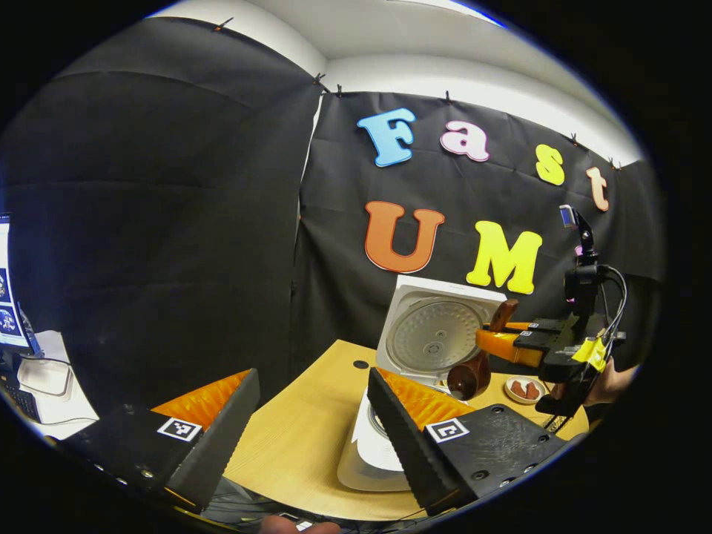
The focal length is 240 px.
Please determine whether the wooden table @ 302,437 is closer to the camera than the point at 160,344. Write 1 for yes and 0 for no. 1
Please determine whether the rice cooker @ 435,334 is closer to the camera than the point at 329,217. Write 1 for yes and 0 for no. 1
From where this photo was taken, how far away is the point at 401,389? 0.116 metres
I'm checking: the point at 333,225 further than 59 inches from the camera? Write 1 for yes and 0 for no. 0
